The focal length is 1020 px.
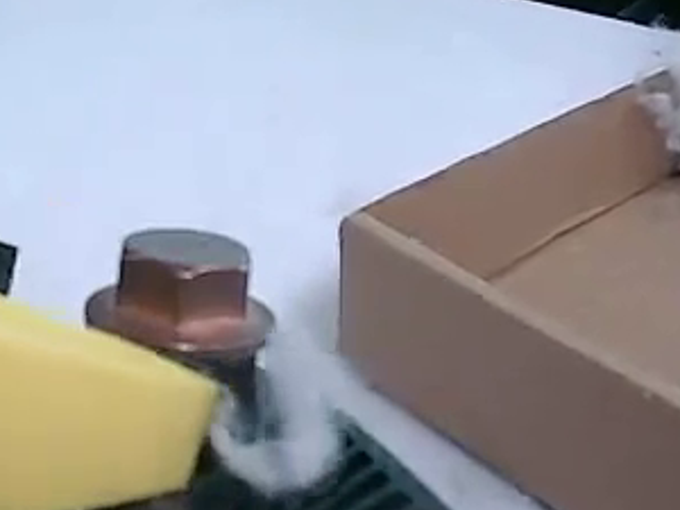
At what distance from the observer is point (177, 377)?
0.354 feet

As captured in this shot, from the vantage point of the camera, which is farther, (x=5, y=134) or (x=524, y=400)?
(x=5, y=134)

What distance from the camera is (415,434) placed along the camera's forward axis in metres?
0.24

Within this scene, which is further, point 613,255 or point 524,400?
point 613,255

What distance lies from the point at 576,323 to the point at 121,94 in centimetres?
20.6

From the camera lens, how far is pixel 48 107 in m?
0.38

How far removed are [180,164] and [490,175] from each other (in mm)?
125

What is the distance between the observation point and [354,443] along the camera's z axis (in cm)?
11.5

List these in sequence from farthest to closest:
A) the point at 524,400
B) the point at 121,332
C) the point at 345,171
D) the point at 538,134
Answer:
the point at 345,171 > the point at 538,134 > the point at 524,400 > the point at 121,332

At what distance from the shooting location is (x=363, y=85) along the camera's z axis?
39.1cm

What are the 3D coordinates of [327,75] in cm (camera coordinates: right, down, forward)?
(-0.5, -7.0, 39.8)

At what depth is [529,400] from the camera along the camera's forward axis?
8.17 inches

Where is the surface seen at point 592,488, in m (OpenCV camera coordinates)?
(0.048, 0.045, 0.204)

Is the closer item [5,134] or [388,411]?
[388,411]

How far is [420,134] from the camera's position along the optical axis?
35.7cm

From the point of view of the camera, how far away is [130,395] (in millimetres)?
102

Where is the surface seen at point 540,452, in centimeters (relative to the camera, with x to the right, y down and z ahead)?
(4.0, 4.0, 21.3)

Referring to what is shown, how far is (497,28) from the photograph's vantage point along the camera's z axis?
0.44m

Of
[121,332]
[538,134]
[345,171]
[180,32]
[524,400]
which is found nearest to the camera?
[121,332]

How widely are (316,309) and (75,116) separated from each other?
0.15m

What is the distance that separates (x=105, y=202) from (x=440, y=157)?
11.1 centimetres

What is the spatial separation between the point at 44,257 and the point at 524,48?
21.8 centimetres
